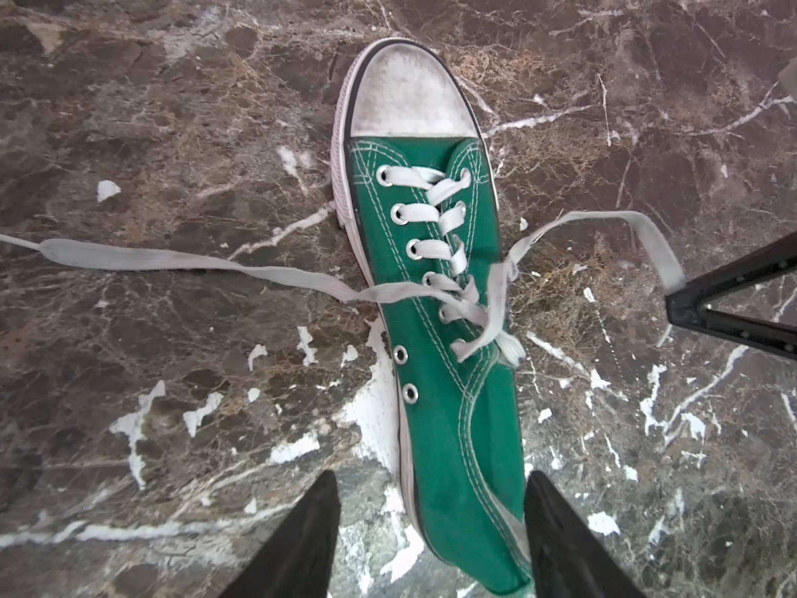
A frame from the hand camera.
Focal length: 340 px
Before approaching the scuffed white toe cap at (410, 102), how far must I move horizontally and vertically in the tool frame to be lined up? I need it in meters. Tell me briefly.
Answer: Go 0.007m left and 0.094m up.
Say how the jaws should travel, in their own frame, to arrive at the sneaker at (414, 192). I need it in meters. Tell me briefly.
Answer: Go 0.005m left, 0.058m up and 0.107m forward.
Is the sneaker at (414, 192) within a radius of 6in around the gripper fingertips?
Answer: Yes.
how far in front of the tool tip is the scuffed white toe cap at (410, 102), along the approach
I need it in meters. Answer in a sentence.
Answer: To be level with the scuffed white toe cap at (410, 102), the gripper must still advance 0.130m.
